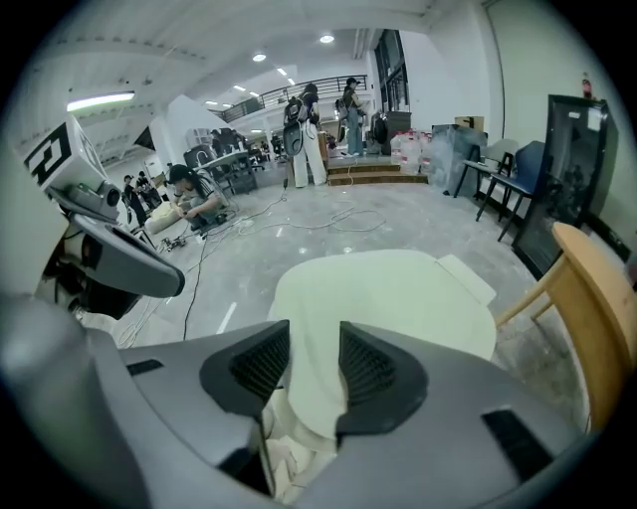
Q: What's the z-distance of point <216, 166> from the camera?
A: 228 centimeters
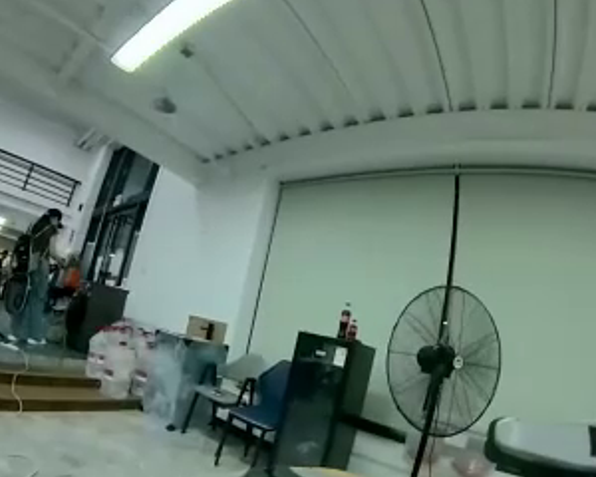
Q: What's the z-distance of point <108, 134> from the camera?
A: 282 centimeters
